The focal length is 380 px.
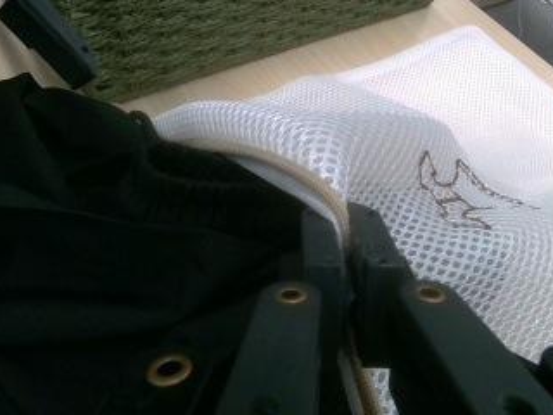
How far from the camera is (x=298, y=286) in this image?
0.074m

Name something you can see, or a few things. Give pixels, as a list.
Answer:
- white mesh bag (491, 156)

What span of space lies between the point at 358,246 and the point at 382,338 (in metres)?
0.021

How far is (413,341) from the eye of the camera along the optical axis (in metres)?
0.064

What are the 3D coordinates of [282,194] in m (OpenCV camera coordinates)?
(0.003, -0.005, 0.141)

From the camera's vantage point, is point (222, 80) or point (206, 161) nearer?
point (206, 161)

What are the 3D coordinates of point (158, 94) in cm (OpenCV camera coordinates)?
(-8.9, -8.6, 29.0)

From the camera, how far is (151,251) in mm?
152

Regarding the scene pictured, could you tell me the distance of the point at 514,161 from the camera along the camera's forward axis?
292mm

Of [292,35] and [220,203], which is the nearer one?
[220,203]

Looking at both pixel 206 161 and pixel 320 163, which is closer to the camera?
pixel 320 163

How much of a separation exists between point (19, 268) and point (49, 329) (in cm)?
3.2

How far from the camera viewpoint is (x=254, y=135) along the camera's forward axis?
0.144m

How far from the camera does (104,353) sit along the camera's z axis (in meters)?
0.144

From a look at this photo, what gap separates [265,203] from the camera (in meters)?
0.146

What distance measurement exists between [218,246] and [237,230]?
12 mm

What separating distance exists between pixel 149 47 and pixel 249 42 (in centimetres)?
7.9

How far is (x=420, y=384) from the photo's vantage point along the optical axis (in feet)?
0.200
